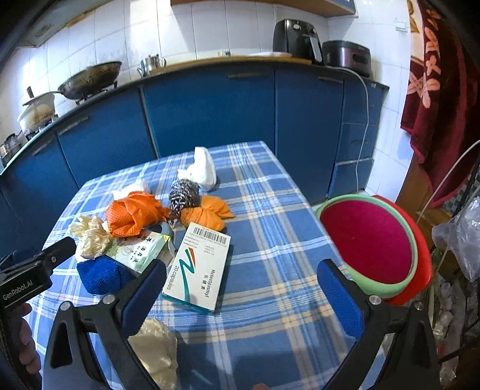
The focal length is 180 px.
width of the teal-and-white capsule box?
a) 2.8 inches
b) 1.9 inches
b) 1.9 inches
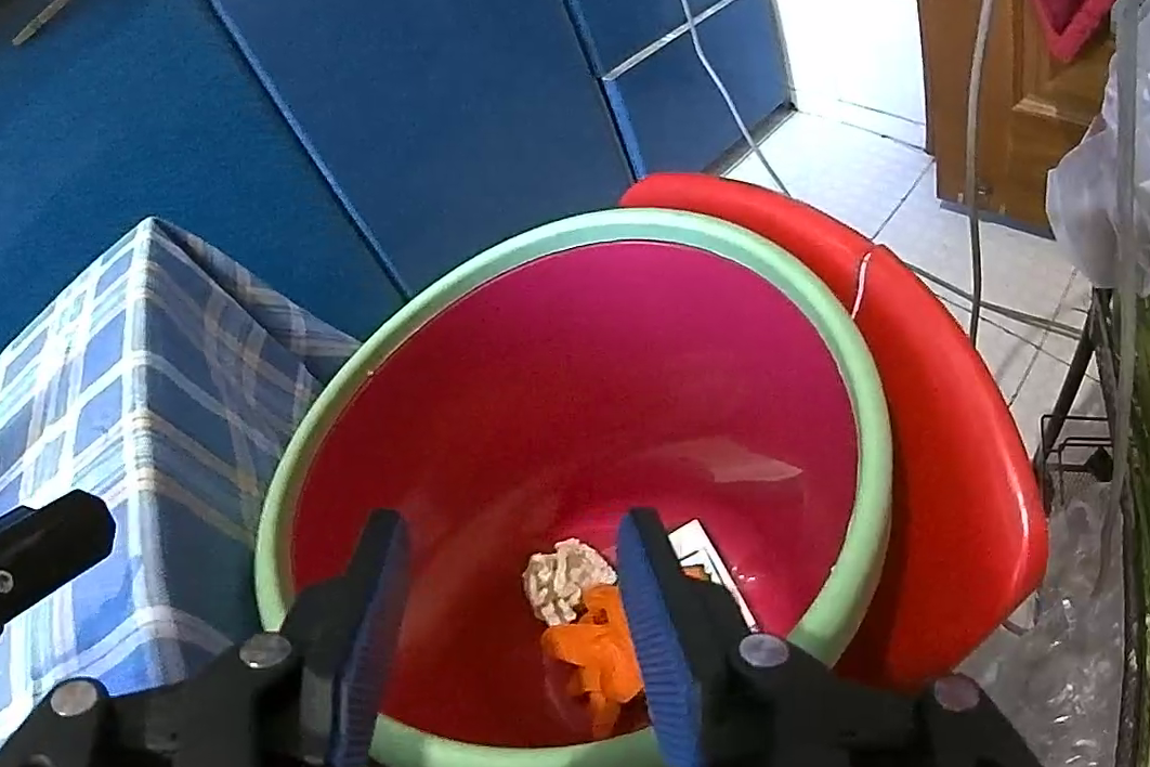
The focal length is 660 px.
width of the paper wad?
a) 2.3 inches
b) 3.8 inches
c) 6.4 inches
a) 2.3 inches
